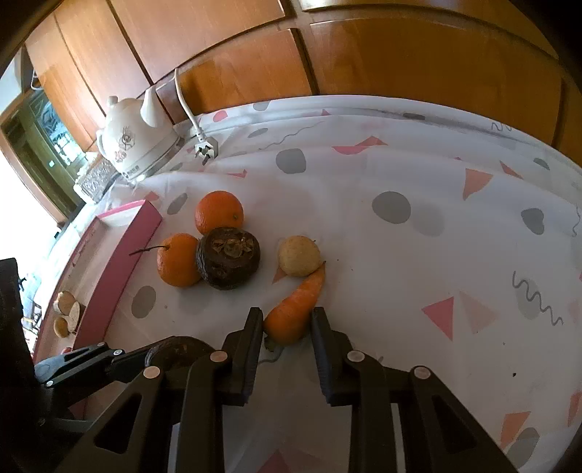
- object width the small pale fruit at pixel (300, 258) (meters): 0.025
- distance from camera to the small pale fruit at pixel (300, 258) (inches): 5.1
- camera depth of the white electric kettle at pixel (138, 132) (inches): 11.5
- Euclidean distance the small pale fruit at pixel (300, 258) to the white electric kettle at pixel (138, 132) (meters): 0.385
